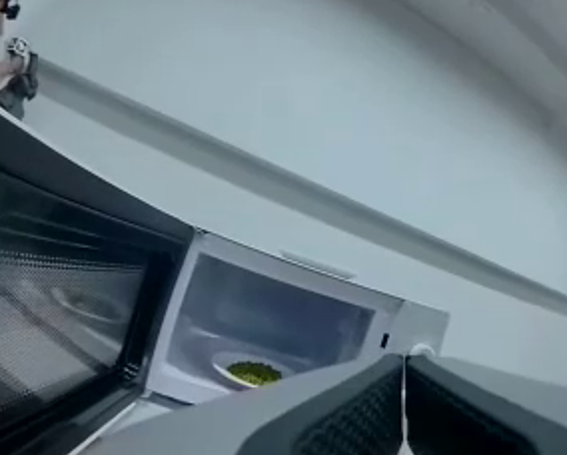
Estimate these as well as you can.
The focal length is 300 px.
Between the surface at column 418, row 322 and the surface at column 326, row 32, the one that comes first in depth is the surface at column 418, row 322.
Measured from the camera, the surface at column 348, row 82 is 1.7 m away.
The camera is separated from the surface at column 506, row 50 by 1.7 m.
